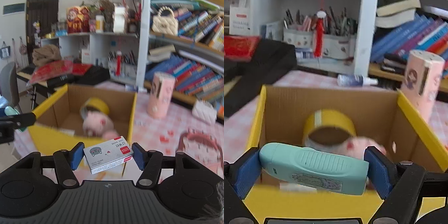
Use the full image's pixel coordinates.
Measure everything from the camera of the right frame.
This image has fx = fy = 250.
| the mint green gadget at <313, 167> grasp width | 0.8 inches |
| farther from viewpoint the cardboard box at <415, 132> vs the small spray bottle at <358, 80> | The small spray bottle |
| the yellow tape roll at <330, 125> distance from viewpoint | 14.6 inches |
